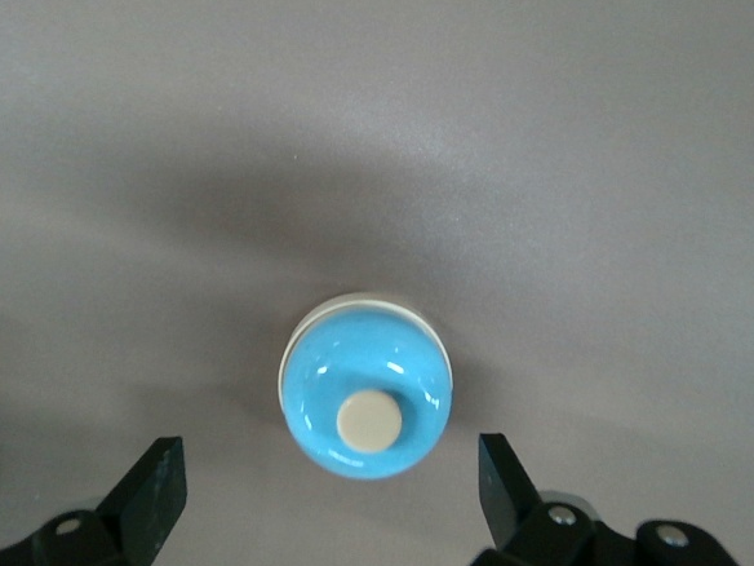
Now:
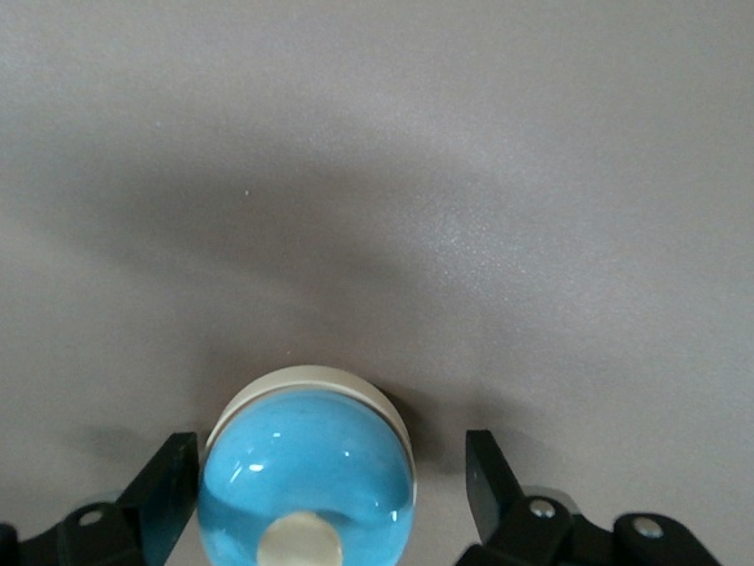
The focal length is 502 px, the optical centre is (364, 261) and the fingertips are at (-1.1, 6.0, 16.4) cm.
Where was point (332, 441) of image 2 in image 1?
[384, 341]
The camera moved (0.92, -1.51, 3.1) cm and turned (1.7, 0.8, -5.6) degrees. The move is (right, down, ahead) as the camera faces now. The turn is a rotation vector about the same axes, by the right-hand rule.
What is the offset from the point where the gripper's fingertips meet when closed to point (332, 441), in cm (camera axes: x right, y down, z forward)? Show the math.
Same point in image 1: (384, 341)
Lens distortion: small
Without the rotation = (384, 341) rotated by (-1.7, -0.8, 5.6) degrees = (368, 358)
Parallax in y = 358 - 441 = -83 px
Pixels from centre = 358 - 261 = 97 px
Depth = (focal length * move down - pixels from centre * move ahead) / parallax = (502 * (-1.51) - 97 * 3.1) / (-83) = (-758.02 - 300.7) / (-83) = -1058.72 / (-83) = 12.8 cm
Right of the camera = (x - centre x) * depth / focal length = (332 - 364) * 12.8 / 502 = -0.8 cm
Down from the camera = (y - centre y) * depth / focal length = (441 - 261) * 12.8 / 502 = 4.6 cm
Offset = (right, down, depth) - fingertips = (-0.8, 4.6, 12.8) - (-1.1, 6.0, 16.4) = (0.3, -1.4, -3.6) cm
Between the fingers? maybe
